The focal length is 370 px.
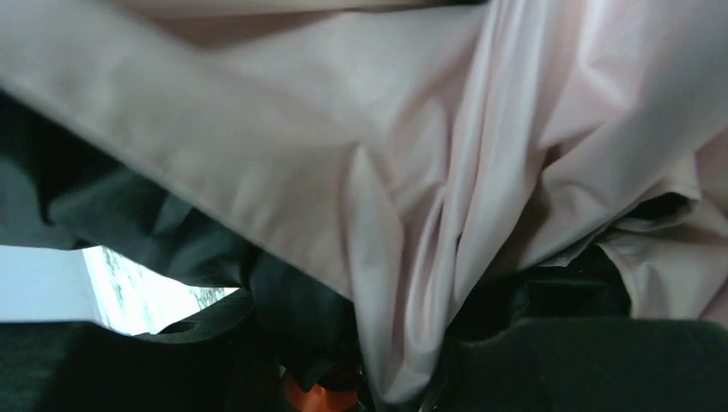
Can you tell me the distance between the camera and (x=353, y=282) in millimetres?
81

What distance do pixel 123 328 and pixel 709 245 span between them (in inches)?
21.37

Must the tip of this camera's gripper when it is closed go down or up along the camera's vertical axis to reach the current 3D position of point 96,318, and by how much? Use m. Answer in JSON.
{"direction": "down", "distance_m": 0.131}

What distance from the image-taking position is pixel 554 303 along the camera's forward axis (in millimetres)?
86

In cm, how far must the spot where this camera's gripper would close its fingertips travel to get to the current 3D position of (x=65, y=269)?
51.4

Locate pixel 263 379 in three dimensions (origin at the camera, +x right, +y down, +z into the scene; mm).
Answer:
(-23, 37, 81)

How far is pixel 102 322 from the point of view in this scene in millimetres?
504

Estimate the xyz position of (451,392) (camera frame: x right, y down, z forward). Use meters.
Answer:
(0.013, 0.029, 0.058)

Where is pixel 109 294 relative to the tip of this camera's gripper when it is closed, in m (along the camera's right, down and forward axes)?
(-0.310, 0.085, 0.302)

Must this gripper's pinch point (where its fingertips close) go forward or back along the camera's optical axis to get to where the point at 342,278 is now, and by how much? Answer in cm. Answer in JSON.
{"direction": "back", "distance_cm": 6.8}

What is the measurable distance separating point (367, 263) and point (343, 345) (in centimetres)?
2.2

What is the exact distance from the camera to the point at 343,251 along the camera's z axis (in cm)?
8.2

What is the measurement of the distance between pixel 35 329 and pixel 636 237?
11.3cm

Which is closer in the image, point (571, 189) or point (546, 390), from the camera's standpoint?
point (546, 390)

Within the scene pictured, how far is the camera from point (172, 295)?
322 mm

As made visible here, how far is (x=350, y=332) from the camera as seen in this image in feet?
0.282

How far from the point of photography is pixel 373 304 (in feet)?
0.262

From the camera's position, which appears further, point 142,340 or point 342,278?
point 342,278

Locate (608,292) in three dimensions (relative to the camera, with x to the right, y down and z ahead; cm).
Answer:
(5.6, 1.9, 8.5)

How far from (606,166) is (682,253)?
1.38 inches

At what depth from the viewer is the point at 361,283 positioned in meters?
0.080

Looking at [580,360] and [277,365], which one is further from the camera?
[277,365]

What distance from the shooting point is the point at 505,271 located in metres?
0.089

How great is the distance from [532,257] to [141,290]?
1.306ft

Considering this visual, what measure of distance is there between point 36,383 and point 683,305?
0.402ft
